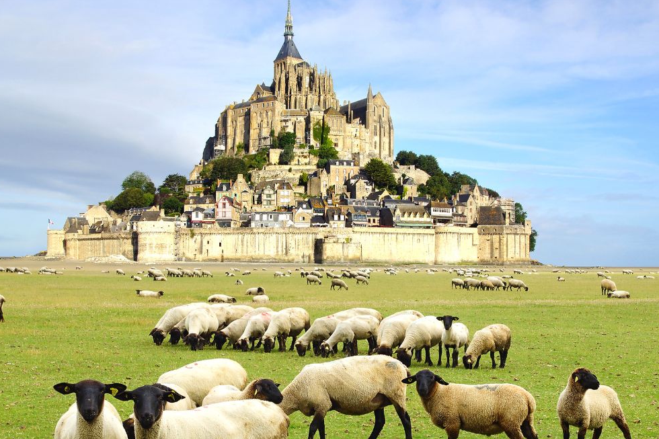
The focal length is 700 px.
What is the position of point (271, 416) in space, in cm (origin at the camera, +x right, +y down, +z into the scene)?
(-67, 227, 806)

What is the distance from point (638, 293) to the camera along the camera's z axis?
45485 millimetres

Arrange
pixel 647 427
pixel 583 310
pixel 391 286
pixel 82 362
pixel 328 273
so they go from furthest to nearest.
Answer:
pixel 328 273 → pixel 391 286 → pixel 583 310 → pixel 82 362 → pixel 647 427

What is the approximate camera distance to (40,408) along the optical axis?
1241 cm

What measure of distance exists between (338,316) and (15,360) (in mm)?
8573

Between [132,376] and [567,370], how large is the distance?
9900 mm

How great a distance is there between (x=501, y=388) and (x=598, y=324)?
18.1 meters

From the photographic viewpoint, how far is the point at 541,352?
62.7 ft

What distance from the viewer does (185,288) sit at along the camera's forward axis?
150 ft

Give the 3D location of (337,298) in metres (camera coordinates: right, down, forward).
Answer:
(0.45, 4.19, 37.23)

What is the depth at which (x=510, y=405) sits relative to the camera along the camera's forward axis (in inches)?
380

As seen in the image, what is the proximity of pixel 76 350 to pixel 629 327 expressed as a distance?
1873 cm

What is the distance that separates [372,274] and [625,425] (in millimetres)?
66723

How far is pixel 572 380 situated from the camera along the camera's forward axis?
1008 centimetres

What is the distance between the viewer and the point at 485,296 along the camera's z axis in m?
41.3

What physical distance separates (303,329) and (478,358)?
20.5ft

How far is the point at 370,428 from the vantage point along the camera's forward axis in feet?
39.1

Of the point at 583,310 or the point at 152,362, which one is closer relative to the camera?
the point at 152,362

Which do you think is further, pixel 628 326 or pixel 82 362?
pixel 628 326

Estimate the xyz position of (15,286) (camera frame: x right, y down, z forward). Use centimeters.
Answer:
(-2085, 444, 4671)

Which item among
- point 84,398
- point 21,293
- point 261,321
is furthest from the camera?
point 21,293

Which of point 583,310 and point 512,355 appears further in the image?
point 583,310

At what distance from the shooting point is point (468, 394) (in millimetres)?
9941
